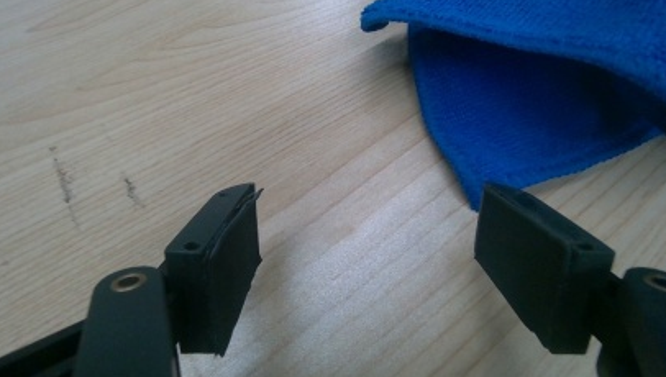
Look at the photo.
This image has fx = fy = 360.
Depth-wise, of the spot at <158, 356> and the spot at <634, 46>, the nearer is the spot at <158, 356>.
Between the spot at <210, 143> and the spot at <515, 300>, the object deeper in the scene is the spot at <210, 143>.
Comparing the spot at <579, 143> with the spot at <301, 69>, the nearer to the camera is the spot at <579, 143>.
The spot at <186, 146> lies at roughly 139 mm from the camera.
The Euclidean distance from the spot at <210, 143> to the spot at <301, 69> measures 51 mm.
